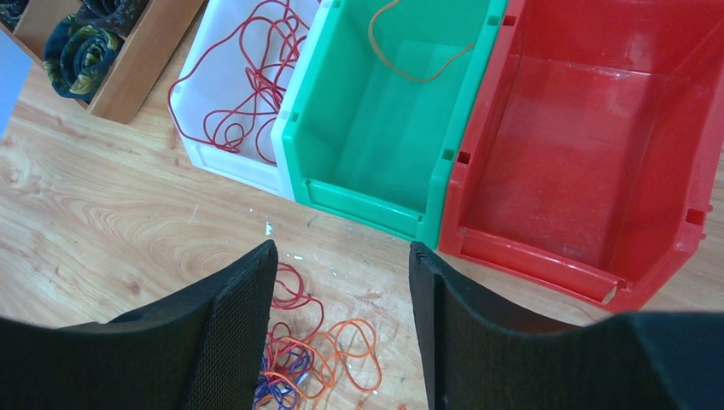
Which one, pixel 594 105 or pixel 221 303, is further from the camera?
pixel 594 105

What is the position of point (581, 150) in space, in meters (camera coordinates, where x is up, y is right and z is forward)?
(0.038, 0.162, 0.265)

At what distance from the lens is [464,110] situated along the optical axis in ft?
0.726

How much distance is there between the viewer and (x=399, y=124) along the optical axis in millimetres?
316

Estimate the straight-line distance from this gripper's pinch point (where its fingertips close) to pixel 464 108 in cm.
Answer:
12.7

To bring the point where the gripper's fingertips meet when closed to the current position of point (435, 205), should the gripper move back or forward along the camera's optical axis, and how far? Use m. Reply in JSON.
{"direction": "forward", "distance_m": 0.085}

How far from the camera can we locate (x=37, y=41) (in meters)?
0.455

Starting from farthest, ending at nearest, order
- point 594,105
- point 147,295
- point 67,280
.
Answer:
point 67,280
point 147,295
point 594,105

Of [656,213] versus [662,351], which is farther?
[656,213]

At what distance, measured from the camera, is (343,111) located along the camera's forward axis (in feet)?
1.009

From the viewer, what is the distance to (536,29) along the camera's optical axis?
25.6 cm

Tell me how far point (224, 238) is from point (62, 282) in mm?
235

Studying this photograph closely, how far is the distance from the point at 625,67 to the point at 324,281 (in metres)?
0.282

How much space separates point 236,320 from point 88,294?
1.389 ft

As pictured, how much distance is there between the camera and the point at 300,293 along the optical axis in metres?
0.319

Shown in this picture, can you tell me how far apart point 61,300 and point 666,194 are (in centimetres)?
57.4

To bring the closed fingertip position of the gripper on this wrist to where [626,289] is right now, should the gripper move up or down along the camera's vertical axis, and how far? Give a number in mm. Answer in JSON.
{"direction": "down", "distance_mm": 29}

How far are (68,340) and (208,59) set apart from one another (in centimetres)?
32.0

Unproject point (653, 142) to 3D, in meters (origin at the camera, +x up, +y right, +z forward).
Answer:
(0.040, 0.195, 0.240)

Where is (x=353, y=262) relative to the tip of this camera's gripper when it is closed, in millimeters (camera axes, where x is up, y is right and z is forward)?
(-31, 1, 163)

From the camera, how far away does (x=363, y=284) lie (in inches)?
12.02

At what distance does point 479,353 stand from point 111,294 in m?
0.451

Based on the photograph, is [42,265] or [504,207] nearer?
[504,207]

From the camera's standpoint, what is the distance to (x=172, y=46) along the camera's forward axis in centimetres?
41.8

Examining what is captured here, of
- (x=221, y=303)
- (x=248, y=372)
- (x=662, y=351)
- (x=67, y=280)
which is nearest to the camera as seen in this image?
(x=662, y=351)

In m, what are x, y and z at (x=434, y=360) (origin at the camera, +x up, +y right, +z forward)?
(-0.042, 0.021, 0.098)

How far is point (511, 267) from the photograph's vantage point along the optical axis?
237mm
